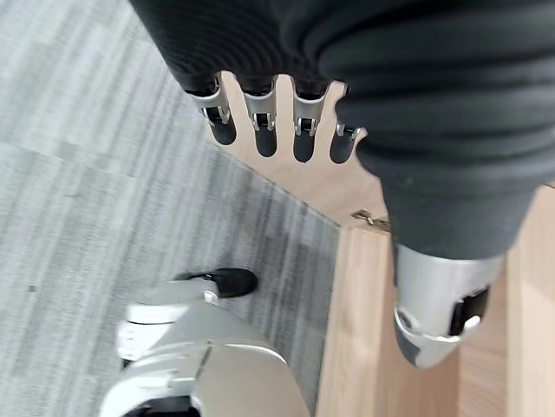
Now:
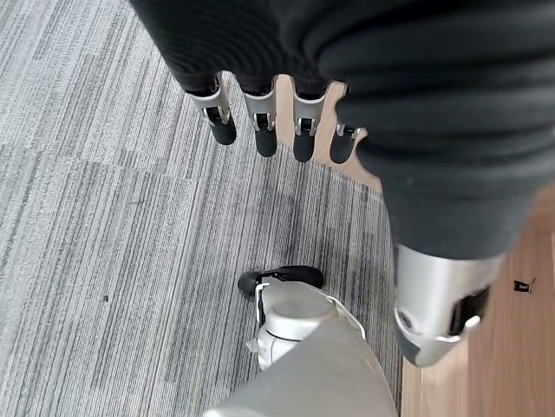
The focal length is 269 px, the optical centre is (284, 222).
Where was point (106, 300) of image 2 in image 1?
[32, 290]
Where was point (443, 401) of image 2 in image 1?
[350, 401]
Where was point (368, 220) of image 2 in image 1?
[304, 232]
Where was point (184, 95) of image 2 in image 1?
[133, 94]
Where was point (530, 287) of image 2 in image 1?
hidden
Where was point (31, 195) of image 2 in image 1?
out of view
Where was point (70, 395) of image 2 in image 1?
out of view
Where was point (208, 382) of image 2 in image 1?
hidden
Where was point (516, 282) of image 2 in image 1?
hidden
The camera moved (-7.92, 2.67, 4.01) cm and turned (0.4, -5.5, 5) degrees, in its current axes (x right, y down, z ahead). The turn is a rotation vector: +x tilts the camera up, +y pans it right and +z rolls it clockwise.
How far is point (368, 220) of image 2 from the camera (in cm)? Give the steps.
Match in image 1: (304, 232)
Lens distortion: small
With the camera's turn undone = (304, 232) rotated by (-0.4, 5.5, -5) degrees = (331, 231)
Disparity in x = 331 - 368 = -37 px
Pixels from centre = 331 - 284 = 47 px
Depth = (focal length × move right - pixels from centre × move ahead) / disparity = (269 × (-7.92) - 47 × 4.01) / (-37) = (-2130.48 - 188.47) / (-37) = -2318.95 / (-37) = 62.7 cm
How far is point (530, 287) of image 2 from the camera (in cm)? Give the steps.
Match in image 1: hidden, so can't triangulate
Depth by eye ≈ 58.9 cm
